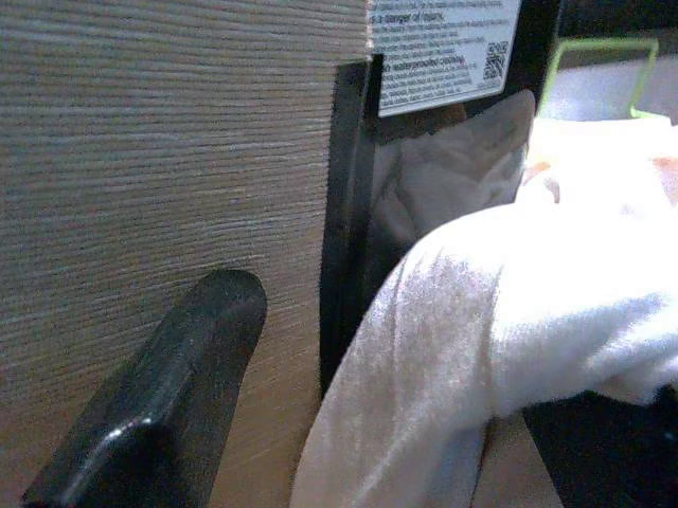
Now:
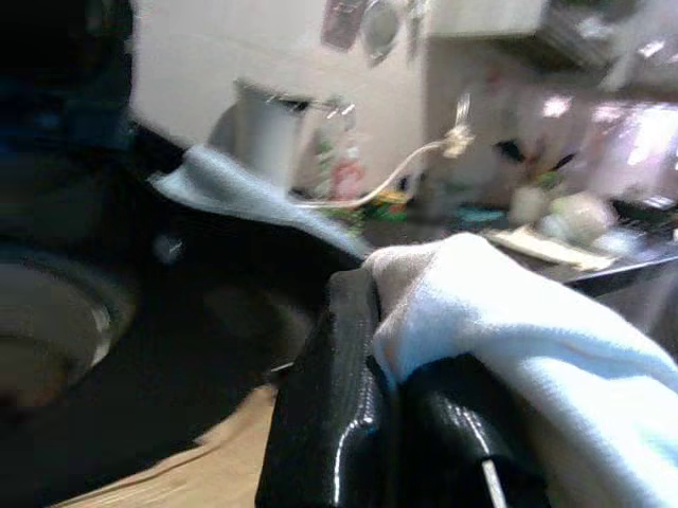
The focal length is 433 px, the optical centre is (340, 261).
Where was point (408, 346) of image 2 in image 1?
moved
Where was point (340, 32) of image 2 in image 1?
out of view
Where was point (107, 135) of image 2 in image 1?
out of view
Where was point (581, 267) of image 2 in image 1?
out of view
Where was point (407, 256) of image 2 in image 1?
moved
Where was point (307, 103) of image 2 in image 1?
out of view
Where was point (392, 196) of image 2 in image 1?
out of view
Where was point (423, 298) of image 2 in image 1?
moved
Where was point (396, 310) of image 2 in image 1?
moved
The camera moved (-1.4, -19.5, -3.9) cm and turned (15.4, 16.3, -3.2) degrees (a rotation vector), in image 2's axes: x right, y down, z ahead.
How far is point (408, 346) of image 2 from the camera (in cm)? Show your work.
In image 1: it moved, so can't triangulate
Depth ≈ 6.4 cm
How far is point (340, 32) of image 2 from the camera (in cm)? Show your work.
In image 1: out of view, so can't triangulate
Depth ≈ 96.6 cm
